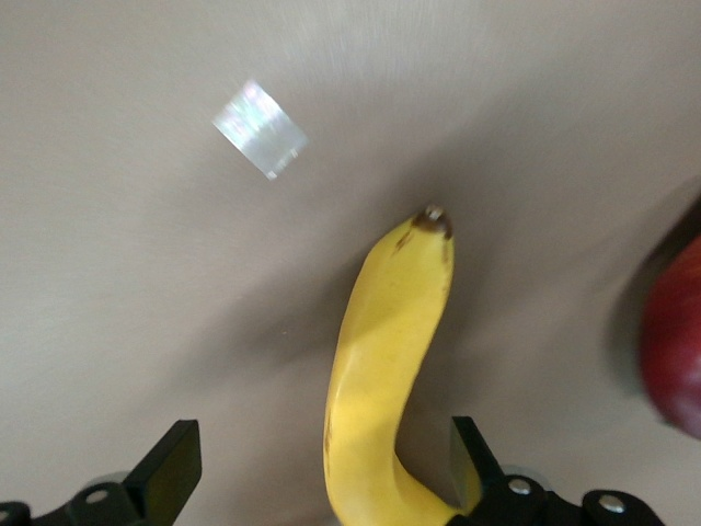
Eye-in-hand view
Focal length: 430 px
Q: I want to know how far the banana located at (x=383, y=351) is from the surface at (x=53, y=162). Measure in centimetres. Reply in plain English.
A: Estimated: 15.8cm.
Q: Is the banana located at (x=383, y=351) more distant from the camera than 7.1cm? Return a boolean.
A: True
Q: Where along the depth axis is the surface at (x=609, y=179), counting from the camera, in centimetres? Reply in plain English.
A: The surface at (x=609, y=179) sits about 17.4cm away.
